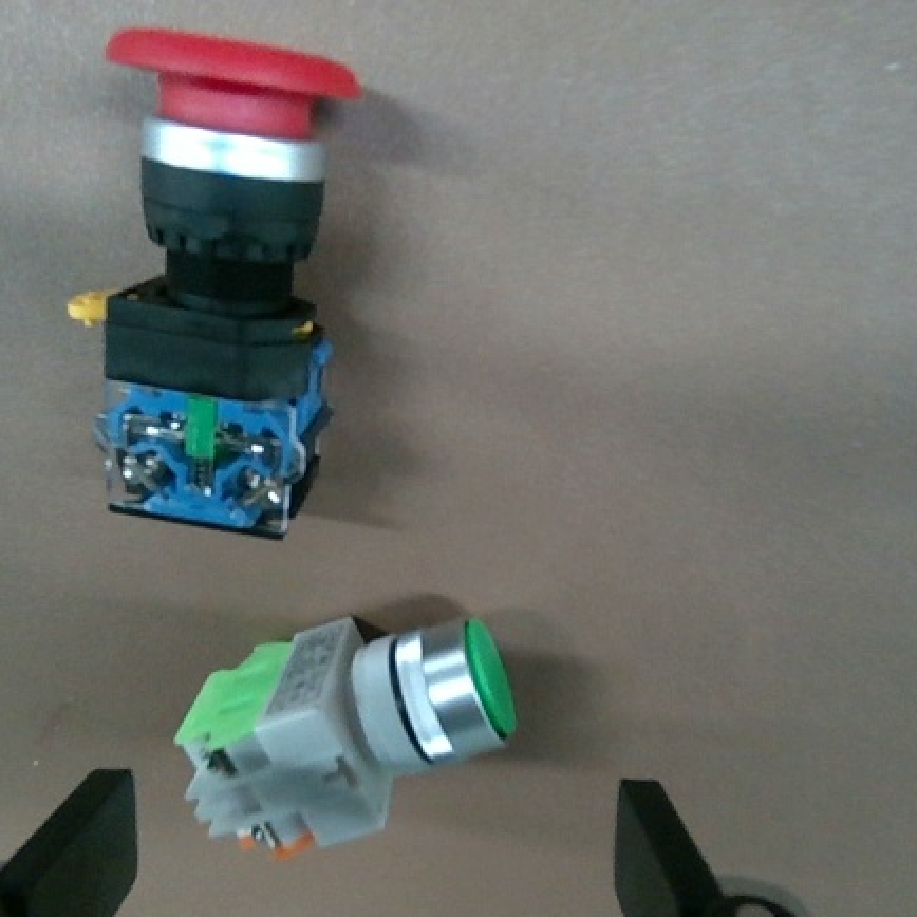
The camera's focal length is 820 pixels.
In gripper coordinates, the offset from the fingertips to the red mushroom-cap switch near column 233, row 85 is 0.7 inches to the left, 5.0 inches up and 1.4 inches back.
